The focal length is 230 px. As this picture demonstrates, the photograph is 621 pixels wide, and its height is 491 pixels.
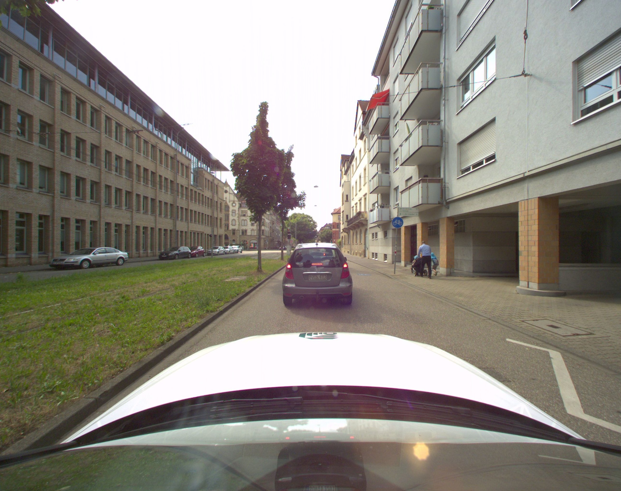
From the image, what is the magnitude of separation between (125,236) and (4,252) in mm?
9798

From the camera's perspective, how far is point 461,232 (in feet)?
39.7

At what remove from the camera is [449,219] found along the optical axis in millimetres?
11159

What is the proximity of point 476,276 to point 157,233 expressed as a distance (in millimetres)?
33185

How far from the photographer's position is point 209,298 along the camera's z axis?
18.4 ft

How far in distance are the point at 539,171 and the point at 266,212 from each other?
10.3 m

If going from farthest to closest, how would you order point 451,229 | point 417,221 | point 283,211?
point 283,211, point 417,221, point 451,229

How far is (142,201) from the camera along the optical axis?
26706 millimetres

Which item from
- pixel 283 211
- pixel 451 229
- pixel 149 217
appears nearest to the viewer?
pixel 451 229

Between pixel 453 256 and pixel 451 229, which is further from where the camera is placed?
pixel 453 256

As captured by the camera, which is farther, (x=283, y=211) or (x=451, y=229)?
(x=283, y=211)

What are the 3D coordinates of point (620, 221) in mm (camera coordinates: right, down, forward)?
(14862, -1072, 11282)

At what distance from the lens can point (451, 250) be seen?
11.1 m

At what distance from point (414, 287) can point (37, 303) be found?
36.2 feet

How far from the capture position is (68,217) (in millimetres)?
18709

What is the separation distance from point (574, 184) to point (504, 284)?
382cm

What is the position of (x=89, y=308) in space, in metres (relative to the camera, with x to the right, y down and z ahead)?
(-5.19, 1.46, 5.36)

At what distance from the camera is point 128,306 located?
545cm

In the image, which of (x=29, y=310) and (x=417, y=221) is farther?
(x=417, y=221)

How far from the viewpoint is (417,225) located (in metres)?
14.2

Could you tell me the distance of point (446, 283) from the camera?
906cm

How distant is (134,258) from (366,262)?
24925 millimetres

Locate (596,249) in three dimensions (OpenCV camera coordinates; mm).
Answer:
(13815, 253, 11377)
